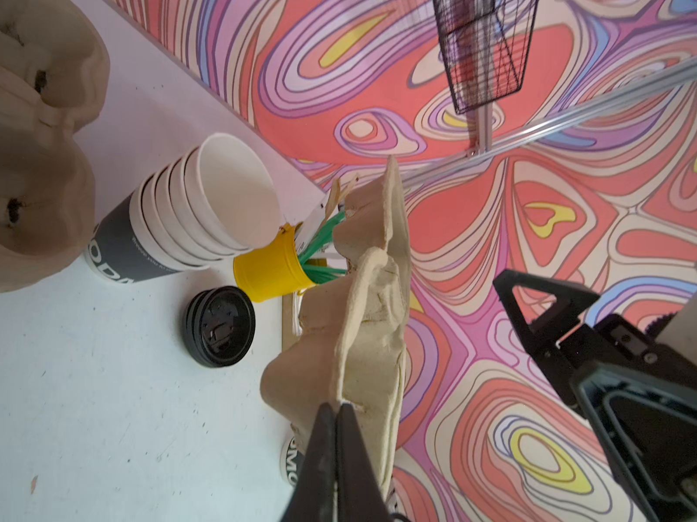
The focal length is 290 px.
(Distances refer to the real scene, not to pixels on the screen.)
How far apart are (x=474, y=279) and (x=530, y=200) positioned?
23.6 centimetres

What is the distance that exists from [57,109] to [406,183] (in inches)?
32.36

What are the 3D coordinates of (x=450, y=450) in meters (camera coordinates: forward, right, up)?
(0.732, 0.245, -0.431)

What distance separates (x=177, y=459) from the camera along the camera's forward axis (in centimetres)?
29.6

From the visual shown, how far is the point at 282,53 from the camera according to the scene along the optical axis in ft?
1.66

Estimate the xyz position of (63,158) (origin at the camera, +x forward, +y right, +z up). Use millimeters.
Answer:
(195, -203, 68)

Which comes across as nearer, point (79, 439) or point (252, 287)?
point (79, 439)

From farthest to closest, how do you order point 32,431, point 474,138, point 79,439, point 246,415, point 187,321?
point 474,138, point 246,415, point 187,321, point 79,439, point 32,431

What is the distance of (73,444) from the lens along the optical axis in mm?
225

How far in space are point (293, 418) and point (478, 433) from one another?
754 millimetres

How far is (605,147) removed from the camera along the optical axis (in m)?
0.74

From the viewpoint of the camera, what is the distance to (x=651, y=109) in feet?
2.35

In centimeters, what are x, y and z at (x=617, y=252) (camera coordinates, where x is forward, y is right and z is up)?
(67.9, 59.0, 1.9)

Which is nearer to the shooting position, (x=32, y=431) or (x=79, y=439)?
(x=32, y=431)

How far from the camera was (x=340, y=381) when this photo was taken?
0.321ft

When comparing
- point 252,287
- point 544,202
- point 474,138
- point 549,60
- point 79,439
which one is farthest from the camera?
point 474,138

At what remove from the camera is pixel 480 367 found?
29.08 inches

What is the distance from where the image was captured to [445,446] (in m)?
0.74

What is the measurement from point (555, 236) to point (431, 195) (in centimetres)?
32.2

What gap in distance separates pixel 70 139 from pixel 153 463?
27.7 cm

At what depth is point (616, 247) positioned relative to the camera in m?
0.68

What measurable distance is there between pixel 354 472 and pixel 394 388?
114 millimetres

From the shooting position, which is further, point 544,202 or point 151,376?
point 544,202
